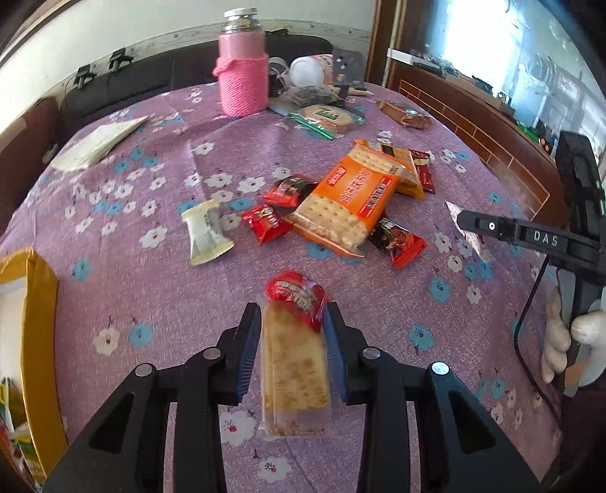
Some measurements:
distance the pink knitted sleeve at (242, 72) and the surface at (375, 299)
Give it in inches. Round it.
13 inches
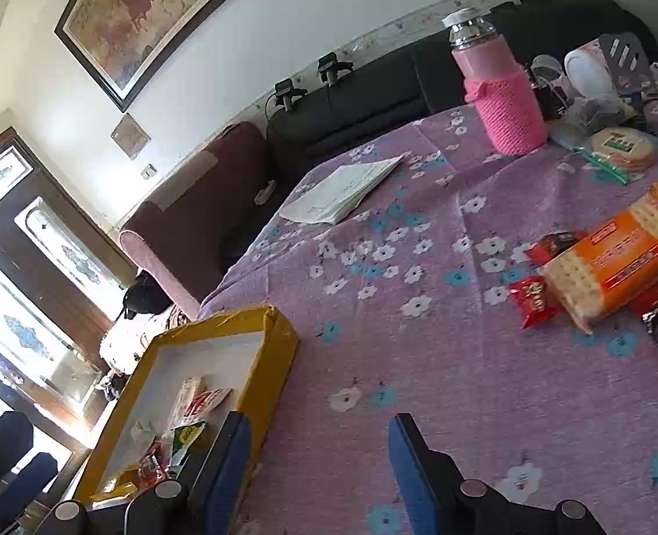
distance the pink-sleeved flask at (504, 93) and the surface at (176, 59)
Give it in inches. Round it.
78 inches
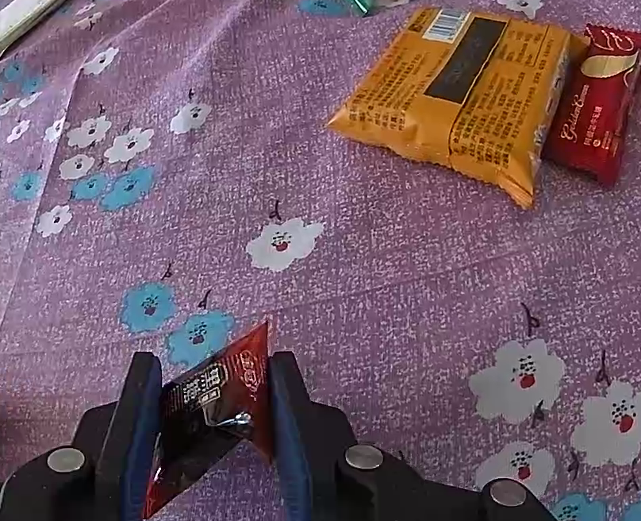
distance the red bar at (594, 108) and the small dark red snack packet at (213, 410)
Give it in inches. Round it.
6 inches
